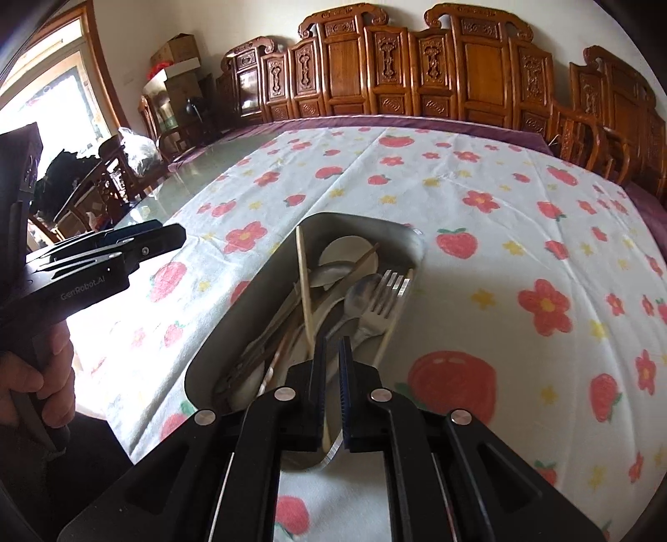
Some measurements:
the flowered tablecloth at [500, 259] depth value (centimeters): 24
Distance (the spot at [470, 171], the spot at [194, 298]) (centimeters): 47
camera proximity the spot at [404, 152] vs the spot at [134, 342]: spot at [134, 342]
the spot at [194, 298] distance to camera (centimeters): 28
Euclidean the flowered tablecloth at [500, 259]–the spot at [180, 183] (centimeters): 79
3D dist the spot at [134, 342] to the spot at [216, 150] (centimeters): 77
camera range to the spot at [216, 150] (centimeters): 77
